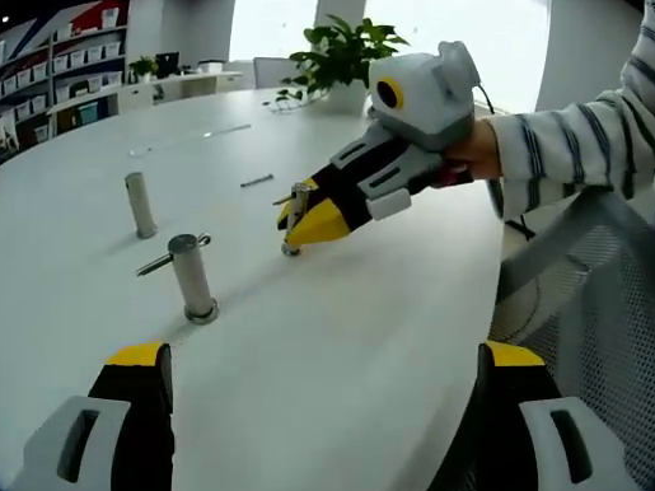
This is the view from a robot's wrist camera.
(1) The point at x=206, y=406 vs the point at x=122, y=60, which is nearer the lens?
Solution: point at x=206, y=406
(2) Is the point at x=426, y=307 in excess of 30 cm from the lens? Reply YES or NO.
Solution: NO
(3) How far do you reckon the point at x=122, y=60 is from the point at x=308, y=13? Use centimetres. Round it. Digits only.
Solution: 344
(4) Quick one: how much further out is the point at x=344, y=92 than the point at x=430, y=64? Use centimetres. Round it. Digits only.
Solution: 64
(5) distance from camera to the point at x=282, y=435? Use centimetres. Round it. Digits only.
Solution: 12
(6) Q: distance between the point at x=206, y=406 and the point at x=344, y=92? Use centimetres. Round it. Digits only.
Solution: 90
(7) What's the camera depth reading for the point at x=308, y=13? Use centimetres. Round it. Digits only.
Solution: 230
